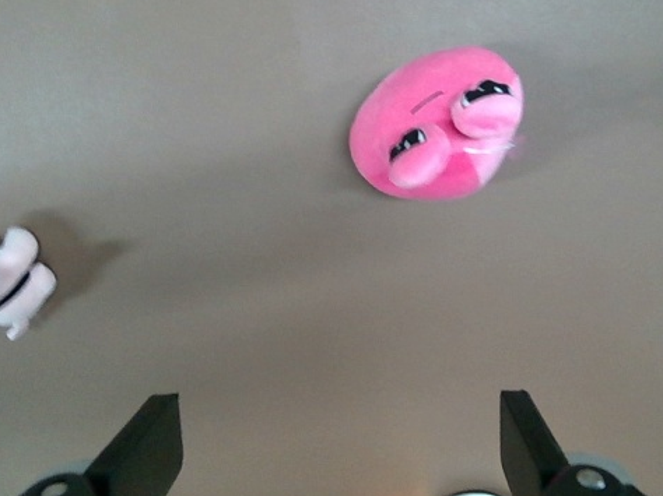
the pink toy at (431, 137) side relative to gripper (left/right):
Right.
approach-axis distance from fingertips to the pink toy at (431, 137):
30.7 centimeters.
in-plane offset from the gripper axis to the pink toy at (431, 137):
6.0 centimeters right and 8.1 centimeters up.
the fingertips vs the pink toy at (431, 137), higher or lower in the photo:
Lower.
